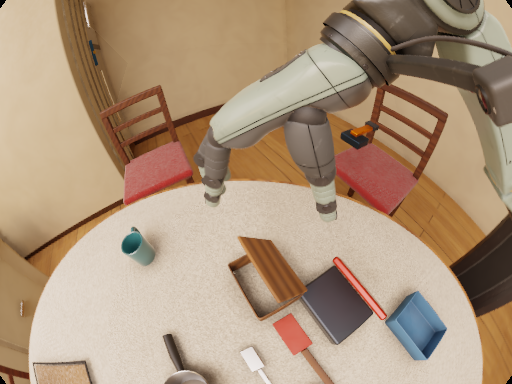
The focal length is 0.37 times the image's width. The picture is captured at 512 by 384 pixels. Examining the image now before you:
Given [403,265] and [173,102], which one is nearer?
[403,265]

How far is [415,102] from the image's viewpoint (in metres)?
0.650

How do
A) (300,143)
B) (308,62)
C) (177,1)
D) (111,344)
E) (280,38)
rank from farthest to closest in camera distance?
(280,38) → (177,1) → (111,344) → (300,143) → (308,62)

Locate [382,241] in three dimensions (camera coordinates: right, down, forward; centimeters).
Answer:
(32.1, 12.6, 39.7)

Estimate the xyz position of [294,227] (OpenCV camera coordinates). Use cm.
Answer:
(9.5, 8.8, 45.6)

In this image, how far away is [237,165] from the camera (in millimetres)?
1827

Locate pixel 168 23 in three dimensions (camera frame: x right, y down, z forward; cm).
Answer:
(-113.2, -217.9, 157.7)

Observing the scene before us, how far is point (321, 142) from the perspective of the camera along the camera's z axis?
0.117 m

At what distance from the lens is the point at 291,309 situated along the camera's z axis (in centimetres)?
32.3

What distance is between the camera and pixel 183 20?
164.1cm

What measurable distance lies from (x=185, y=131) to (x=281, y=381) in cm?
275.6

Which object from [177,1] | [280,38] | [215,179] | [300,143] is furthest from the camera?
[280,38]

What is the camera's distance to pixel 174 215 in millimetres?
509

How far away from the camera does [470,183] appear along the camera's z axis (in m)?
1.018

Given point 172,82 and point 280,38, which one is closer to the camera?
point 172,82

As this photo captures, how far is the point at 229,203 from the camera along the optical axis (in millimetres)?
525

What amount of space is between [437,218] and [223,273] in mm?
1912

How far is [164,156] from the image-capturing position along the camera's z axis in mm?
1136

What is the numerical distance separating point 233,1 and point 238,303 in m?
3.238

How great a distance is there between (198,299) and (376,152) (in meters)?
1.198

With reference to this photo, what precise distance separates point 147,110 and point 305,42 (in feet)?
8.416

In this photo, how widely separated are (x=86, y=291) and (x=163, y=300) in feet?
0.917

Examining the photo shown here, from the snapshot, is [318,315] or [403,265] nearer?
[318,315]
